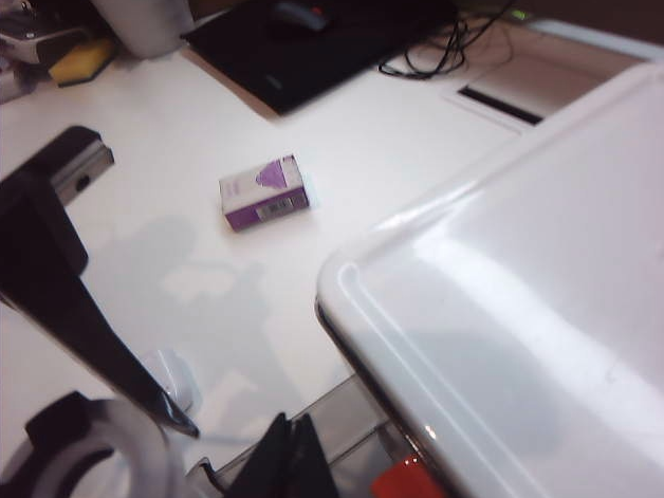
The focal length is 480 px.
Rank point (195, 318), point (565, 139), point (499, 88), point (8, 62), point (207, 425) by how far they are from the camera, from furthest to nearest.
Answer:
point (8, 62), point (499, 88), point (195, 318), point (207, 425), point (565, 139)

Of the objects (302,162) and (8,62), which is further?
(8,62)

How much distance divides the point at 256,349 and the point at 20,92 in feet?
2.630

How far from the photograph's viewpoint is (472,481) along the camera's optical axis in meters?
0.108

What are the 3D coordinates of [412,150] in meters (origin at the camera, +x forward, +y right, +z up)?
(0.465, 0.079, 0.096)

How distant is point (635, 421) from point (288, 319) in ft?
0.900

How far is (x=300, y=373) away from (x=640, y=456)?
0.802 feet

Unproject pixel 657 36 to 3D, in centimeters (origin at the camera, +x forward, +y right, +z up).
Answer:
(43.7, 30.0, 19.6)

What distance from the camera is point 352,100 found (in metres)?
0.561

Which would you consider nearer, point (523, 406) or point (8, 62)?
point (523, 406)

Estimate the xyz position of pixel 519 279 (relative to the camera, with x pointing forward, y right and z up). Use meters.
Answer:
(0.140, 0.055, -0.009)

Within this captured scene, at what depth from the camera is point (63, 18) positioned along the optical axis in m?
0.918

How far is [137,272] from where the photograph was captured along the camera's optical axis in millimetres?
445

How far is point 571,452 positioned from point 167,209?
1.522ft

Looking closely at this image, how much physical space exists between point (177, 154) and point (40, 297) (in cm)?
46.3

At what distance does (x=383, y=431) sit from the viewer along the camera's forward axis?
0.277 metres

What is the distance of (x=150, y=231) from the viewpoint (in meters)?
0.484

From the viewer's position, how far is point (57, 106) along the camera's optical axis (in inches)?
31.18

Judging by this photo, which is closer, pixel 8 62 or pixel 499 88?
pixel 499 88

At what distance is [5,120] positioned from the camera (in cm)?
81.1

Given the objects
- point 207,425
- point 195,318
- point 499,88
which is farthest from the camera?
point 499,88

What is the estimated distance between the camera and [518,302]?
13.5cm
